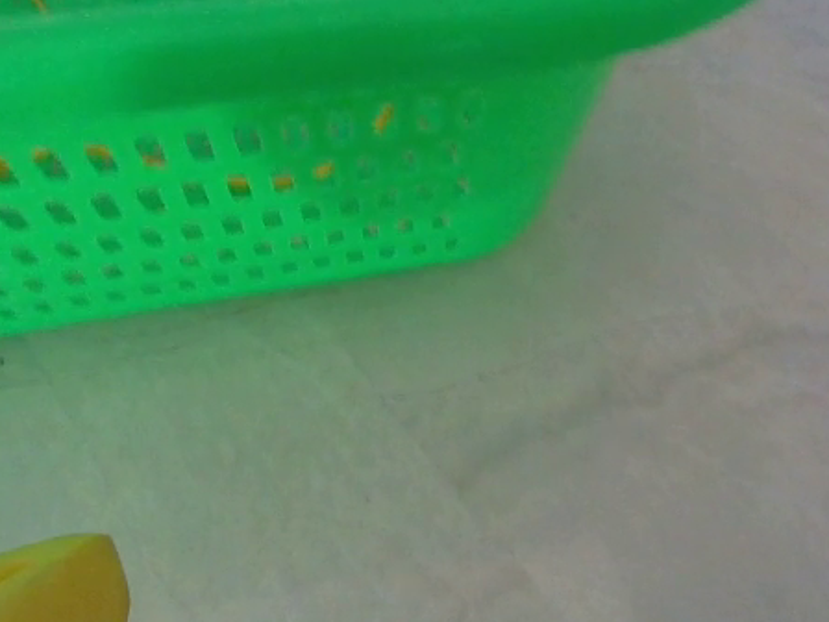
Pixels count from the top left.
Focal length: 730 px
Question: how far do the fingers have to go forward to get to the green basket located at 356,36
No need to be exact. Write numbers in words.
Answer: One inch

Question: Verify: TCP axis passes within 1.6 inches of the green basket located at 356,36.
Answer: No

